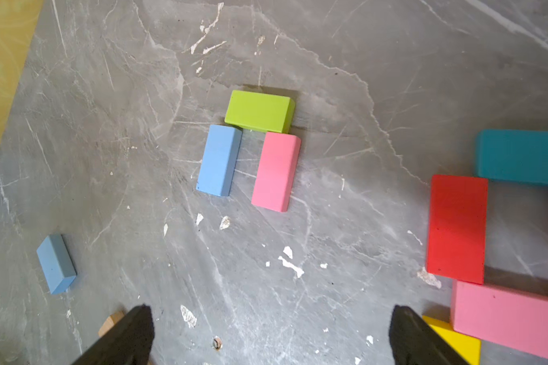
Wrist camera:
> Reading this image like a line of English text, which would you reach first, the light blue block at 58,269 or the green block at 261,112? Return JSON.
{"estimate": "the light blue block"}
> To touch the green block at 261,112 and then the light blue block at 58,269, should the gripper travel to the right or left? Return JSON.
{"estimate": "left"}
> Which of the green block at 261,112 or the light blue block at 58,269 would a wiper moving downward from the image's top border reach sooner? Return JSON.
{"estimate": "the green block"}
